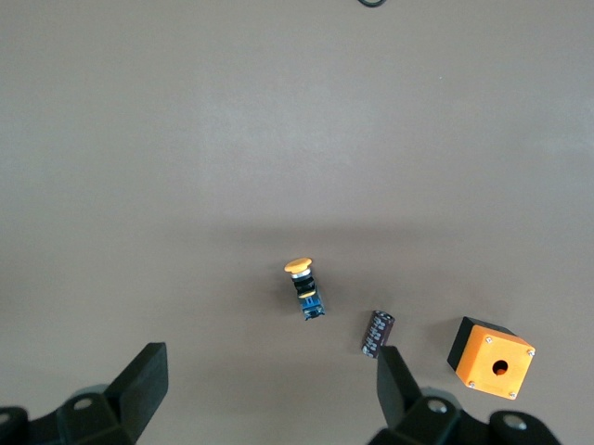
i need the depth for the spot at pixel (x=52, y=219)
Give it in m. 0.508m.
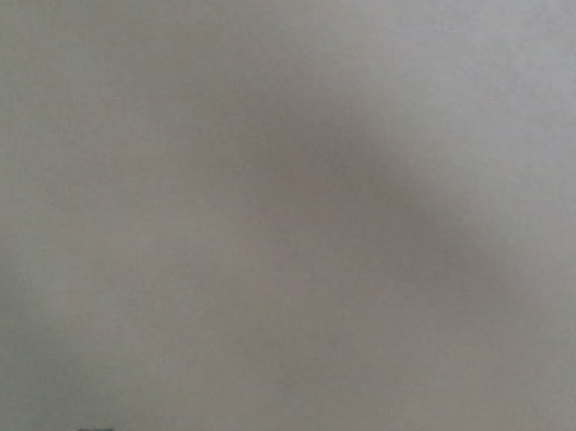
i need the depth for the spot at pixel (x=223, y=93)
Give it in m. 0.469m.
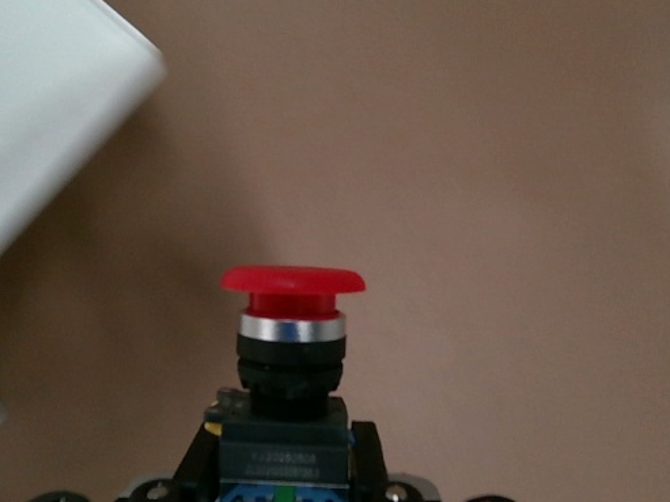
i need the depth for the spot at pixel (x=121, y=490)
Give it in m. 0.342m.
